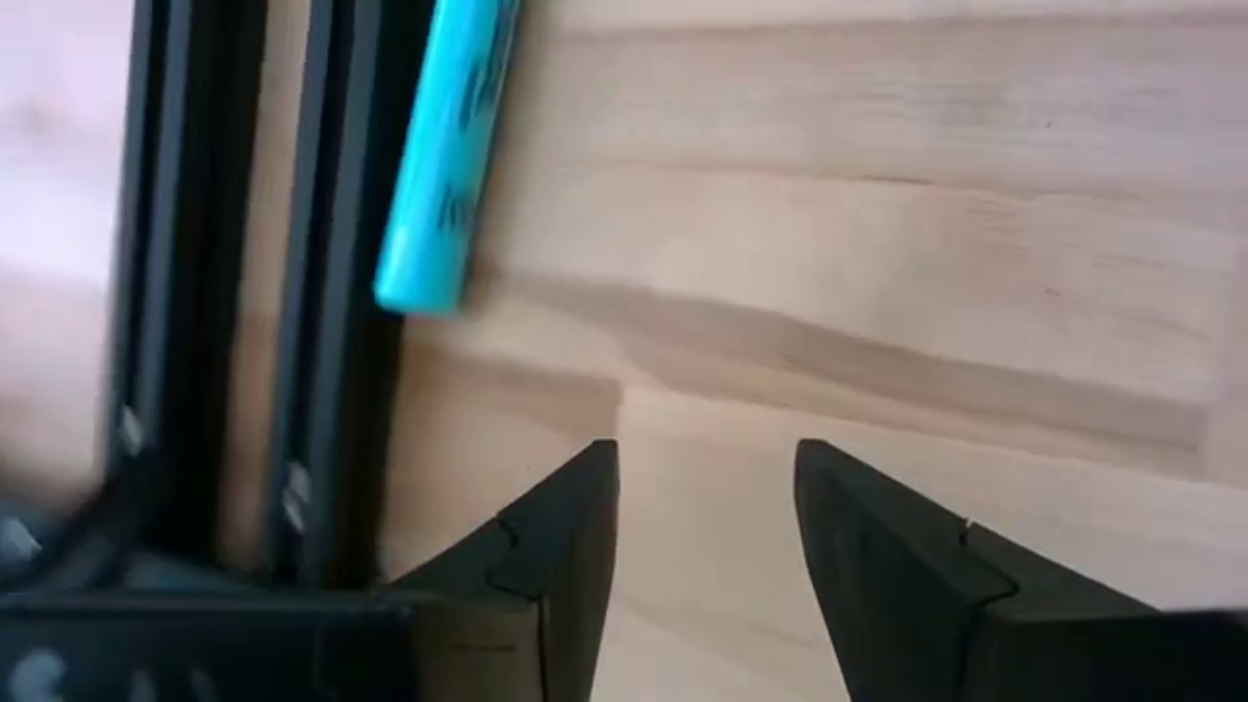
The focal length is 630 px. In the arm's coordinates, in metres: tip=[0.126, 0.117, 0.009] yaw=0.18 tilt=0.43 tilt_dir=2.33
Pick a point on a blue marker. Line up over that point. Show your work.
Blue marker: at (426, 246)
Going straight down, the gripper lands at: (707, 448)
Offset right in the picture: about -0.058 m
Offset up in the picture: about 0.043 m
Picture right, in the arm's axes = (cos(yaw), sin(yaw)) = (cos(0.18), sin(0.18)) = (0.984, 0.179)
Picture up, in the arm's axes = (-sin(yaw), cos(yaw)) = (-0.179, 0.984)
Move = offset right * picture right + offset up * picture up = -0.058 * (0.984, 0.179) + 0.043 * (-0.179, 0.984) = (-0.065, 0.032) m
Target = tip + move = (0.126, 0.117) + (-0.065, 0.032) = (0.061, 0.149) m
Length of the move = sqrt((-0.065)^2 + 0.032^2) = 0.072 m
Lined up to begin with (within 0.02 m)? 0.072 >= 0.02, so no
